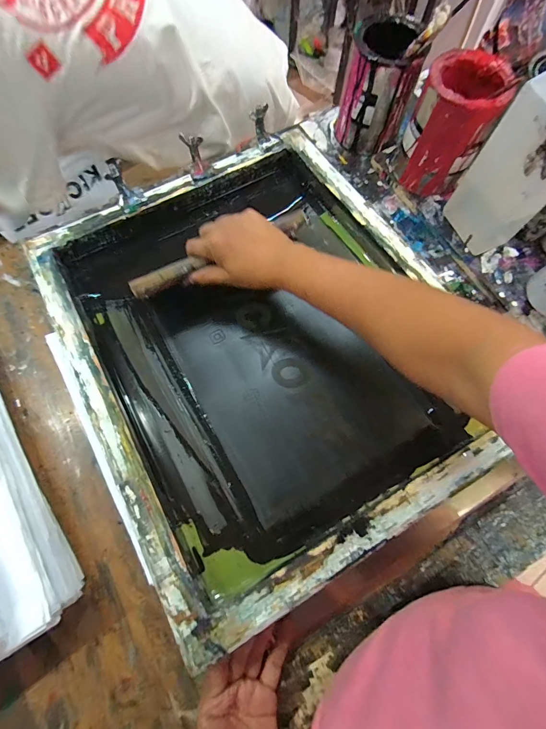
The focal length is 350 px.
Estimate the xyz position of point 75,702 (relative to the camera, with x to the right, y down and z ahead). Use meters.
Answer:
(-0.209, 0.356, 0.367)

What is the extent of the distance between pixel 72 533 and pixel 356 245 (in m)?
0.54

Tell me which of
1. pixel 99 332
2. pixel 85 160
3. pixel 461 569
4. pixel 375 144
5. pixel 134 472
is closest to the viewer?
pixel 134 472

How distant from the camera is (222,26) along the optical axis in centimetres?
59.9

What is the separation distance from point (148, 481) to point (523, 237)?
620 millimetres

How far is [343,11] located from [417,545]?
83.14 inches

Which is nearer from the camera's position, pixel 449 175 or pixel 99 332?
pixel 99 332

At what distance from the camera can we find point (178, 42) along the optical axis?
0.53 m

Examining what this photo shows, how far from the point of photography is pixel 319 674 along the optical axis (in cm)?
37.9

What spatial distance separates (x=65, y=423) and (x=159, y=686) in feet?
1.05

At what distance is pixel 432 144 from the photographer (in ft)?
1.61

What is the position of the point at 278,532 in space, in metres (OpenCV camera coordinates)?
(0.006, 0.184, 0.381)

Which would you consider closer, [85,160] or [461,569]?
[461,569]

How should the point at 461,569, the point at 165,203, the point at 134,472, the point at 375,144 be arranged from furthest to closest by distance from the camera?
1. the point at 375,144
2. the point at 165,203
3. the point at 461,569
4. the point at 134,472

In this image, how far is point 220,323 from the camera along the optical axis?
19.04 inches

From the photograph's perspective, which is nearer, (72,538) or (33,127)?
(72,538)

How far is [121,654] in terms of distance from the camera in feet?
1.25

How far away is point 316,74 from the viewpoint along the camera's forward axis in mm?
1535

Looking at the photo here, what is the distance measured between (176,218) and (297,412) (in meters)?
0.36

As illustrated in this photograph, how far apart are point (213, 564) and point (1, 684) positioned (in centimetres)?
25.3

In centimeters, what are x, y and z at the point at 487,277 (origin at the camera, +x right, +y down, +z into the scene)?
(32.2, -13.1, 52.3)

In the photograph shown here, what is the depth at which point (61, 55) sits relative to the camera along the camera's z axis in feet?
1.66

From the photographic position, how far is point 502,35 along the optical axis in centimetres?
47.1
